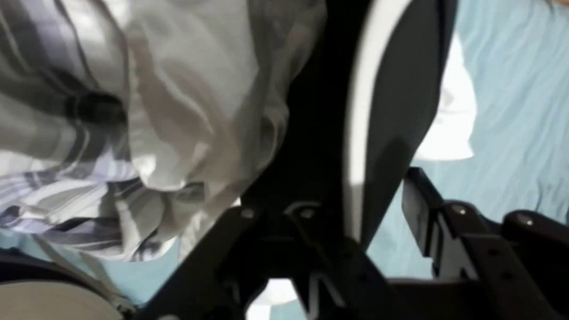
Between the spot at pixel [267, 28] and the spot at pixel [494, 130], what's the distance?
A. 94.7 inches
B. 49.6 inches
C. 26.0 inches
D. 180.6 inches
=> C. 26.0 inches
From the spot at pixel [249, 220], how far is the spot at pixel [544, 143]?
A. 39.3 inches
B. 56.9 inches
=> A. 39.3 inches
Along the camera's optical axis, how much farther is the spot at pixel [494, 130] than the spot at pixel [267, 28]?
A. 9.8 inches
B. 4.6 inches
C. 20.6 inches
=> C. 20.6 inches
Estimate the camera's range to the spot at pixel [67, 318].
A. 12.9 inches
B. 2.9 inches
C. 6.1 inches
=> A. 12.9 inches
Quick one: how much further out is the spot at pixel [544, 143] than the spot at pixel [249, 220]?
A. 30.4 inches
B. 58.8 inches
=> A. 30.4 inches
